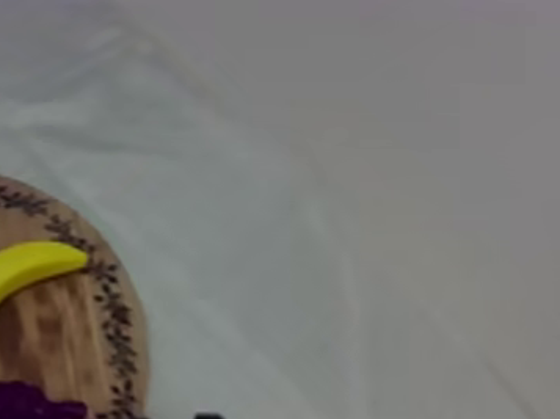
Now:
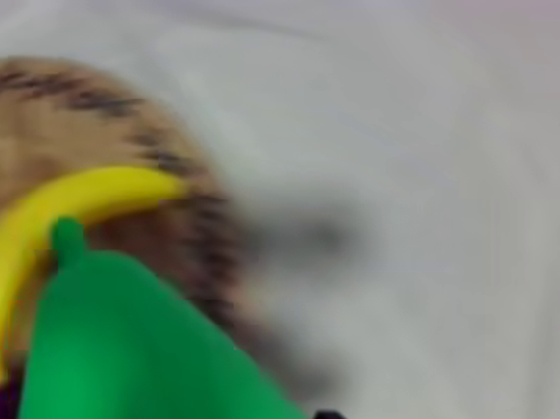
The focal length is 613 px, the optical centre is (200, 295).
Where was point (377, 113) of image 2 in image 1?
[216, 205]
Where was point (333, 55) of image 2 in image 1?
[183, 167]
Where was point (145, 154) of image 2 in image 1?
[57, 238]
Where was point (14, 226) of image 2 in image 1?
out of view
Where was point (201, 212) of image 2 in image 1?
[102, 276]
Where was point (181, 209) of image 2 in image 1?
[86, 275]
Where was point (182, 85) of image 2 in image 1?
[79, 191]
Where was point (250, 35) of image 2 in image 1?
[124, 155]
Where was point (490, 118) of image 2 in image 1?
[299, 202]
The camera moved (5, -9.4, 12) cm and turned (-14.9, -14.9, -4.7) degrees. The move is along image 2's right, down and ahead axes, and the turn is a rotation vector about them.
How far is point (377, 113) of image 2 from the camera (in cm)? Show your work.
Match in image 1: (216, 205)
Lens distortion: too large to triangulate
Depth ≈ 36.4 cm
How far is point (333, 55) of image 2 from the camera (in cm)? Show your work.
Match in image 1: (183, 167)
Lens distortion: too large to triangulate
Depth ≈ 36.7 cm
